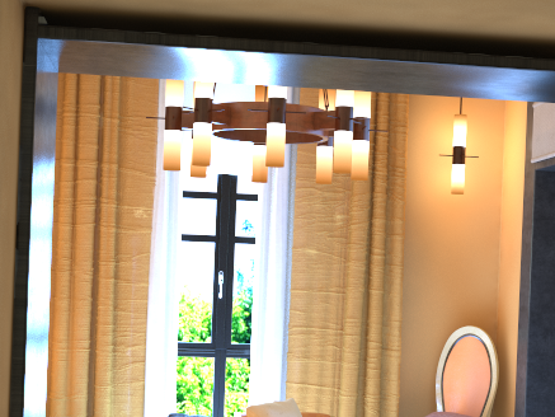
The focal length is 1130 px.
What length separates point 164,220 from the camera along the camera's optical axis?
293 inches

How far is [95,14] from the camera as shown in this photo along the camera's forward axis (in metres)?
3.41

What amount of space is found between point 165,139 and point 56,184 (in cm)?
191

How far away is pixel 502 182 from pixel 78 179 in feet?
9.47

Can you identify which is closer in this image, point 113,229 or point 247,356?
point 113,229

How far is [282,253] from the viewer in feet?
24.6

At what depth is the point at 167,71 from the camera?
12.5 ft

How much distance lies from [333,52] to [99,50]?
0.71m

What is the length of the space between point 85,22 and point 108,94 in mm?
3911

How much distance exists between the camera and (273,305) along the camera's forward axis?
7.46 m

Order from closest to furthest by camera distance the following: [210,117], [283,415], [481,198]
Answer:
[210,117] < [283,415] < [481,198]

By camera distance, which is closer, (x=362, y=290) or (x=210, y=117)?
(x=210, y=117)

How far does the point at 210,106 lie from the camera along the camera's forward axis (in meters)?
5.38

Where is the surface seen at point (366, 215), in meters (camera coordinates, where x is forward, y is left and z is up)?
(7.49, -0.59, -0.05)

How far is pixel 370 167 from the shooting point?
7509mm

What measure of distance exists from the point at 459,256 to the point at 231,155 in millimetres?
1723

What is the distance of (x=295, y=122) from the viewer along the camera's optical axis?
5.50 metres

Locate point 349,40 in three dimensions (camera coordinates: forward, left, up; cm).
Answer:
(360, -23, 53)

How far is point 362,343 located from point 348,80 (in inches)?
156

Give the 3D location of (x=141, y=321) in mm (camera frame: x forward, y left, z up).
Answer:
(7390, 889, -738)

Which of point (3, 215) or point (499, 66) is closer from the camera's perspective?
point (3, 215)

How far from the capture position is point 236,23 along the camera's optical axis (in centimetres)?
344

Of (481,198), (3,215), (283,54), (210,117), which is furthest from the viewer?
(481,198)
